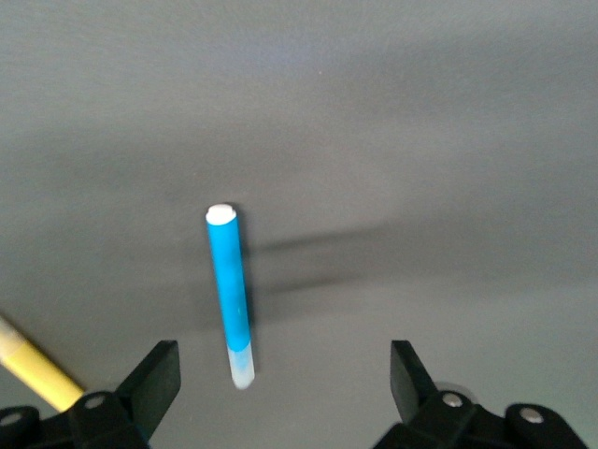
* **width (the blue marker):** 1.5 cm
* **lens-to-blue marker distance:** 18.8 cm
